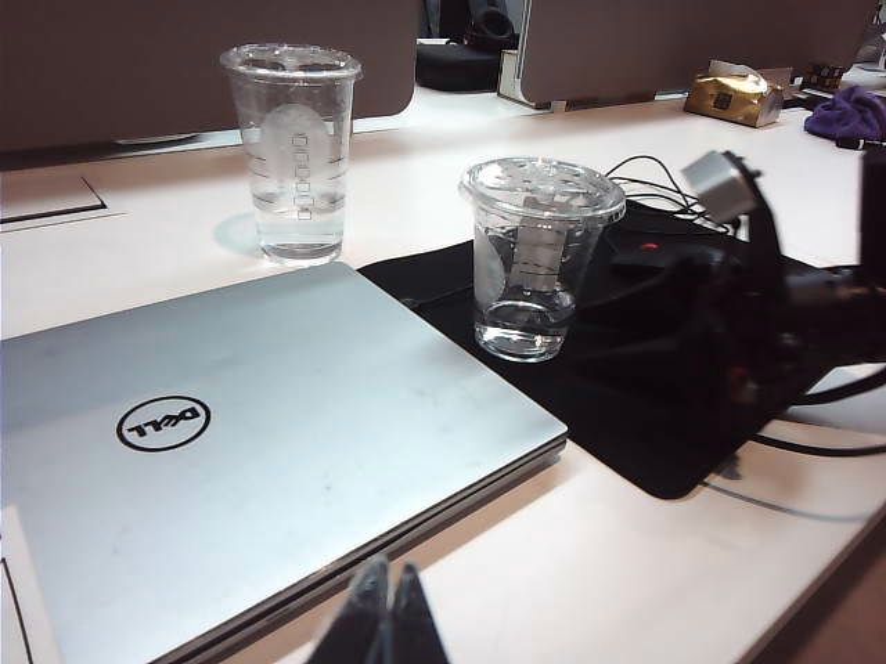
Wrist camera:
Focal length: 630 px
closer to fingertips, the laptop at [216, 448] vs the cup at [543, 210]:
the laptop
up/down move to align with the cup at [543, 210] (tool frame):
2.5 cm down
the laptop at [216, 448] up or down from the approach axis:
down
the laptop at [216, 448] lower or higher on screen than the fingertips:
higher
